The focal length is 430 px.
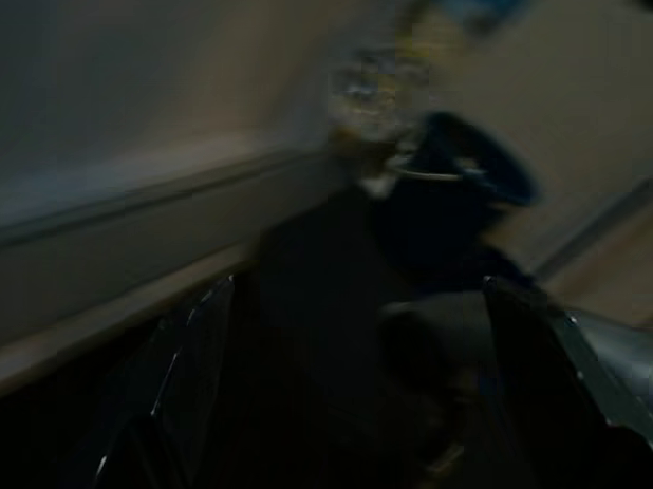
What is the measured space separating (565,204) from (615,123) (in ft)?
0.611

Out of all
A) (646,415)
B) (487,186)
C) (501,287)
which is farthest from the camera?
(487,186)

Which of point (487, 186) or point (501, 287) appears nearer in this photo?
point (501, 287)

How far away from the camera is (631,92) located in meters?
0.833

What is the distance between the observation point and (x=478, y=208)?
2.713 feet

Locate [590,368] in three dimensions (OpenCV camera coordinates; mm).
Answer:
(45, 21, 72)

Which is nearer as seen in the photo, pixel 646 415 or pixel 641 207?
pixel 646 415

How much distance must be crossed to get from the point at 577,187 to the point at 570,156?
68 mm

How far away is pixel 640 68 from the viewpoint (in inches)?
32.23

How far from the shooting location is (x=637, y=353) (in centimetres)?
31.3

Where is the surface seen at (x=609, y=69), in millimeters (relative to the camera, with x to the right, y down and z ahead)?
(571, -355, 849)

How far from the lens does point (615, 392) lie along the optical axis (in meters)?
0.068

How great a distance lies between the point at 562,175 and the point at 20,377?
1.015m

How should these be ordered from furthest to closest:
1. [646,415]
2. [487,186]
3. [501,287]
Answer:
[487,186] → [501,287] → [646,415]

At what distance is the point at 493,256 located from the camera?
1.003 metres

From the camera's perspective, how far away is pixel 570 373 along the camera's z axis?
0.073 meters

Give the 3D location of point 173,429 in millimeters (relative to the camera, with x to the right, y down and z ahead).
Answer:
(-25, 31, 72)

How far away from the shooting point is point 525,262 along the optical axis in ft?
3.278

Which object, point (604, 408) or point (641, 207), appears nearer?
point (604, 408)

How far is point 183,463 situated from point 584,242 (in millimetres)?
1027

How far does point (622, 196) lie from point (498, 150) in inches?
10.38

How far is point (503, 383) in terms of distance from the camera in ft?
0.305

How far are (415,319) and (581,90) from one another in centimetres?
74.2
